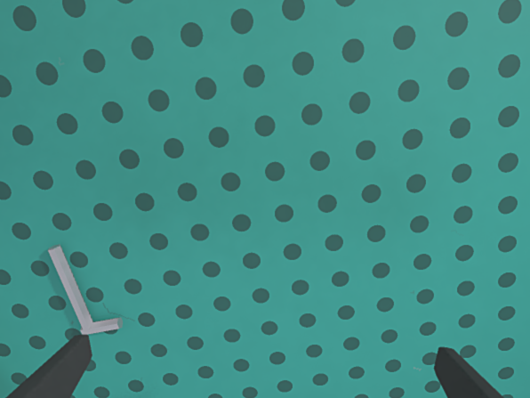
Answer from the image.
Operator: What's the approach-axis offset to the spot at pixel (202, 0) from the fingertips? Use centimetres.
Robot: Something like 6.9 centimetres.
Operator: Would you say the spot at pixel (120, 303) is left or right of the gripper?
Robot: Left!
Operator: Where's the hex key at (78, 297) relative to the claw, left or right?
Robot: left
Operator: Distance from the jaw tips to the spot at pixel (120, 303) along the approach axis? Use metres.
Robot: Around 0.066 metres forward.
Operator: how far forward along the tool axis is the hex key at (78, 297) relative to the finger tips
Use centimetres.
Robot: The hex key at (78, 297) is 6.1 centimetres ahead.
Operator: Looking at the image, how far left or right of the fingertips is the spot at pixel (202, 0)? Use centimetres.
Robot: Should be 2.4 centimetres to the left.
